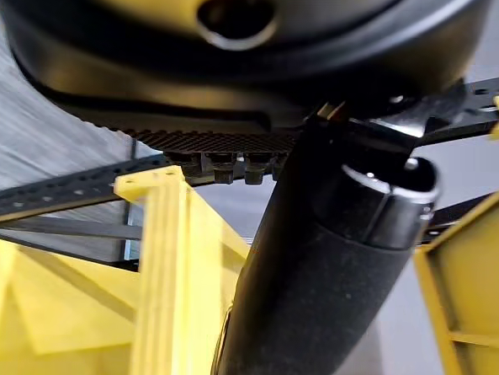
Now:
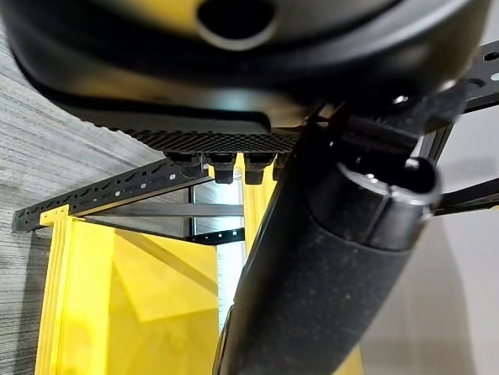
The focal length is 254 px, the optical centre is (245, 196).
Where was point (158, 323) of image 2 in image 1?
[59, 357]
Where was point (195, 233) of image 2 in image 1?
[126, 258]
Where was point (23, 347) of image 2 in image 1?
out of view
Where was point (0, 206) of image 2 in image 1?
out of view
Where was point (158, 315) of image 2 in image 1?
[61, 348]
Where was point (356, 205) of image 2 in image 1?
on the gripper
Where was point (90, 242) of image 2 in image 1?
out of view
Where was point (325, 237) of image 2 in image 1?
on the gripper
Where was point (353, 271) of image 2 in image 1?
on the gripper
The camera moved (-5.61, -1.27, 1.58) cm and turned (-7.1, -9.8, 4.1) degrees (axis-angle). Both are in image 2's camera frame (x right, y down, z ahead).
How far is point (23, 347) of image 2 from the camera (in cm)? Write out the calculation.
In image 1: out of view, so can't triangulate
Depth: about 51.2 cm
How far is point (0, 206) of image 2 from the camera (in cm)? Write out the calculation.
In image 1: out of view, so can't triangulate
Depth: about 52.6 cm
